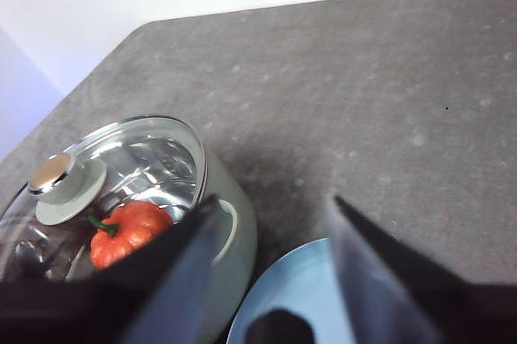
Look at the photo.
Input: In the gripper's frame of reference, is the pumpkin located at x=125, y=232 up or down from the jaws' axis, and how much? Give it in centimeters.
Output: 16.5 cm down
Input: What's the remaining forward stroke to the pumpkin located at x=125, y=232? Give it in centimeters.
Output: around 21.3 cm
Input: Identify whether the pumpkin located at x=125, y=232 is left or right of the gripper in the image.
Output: left
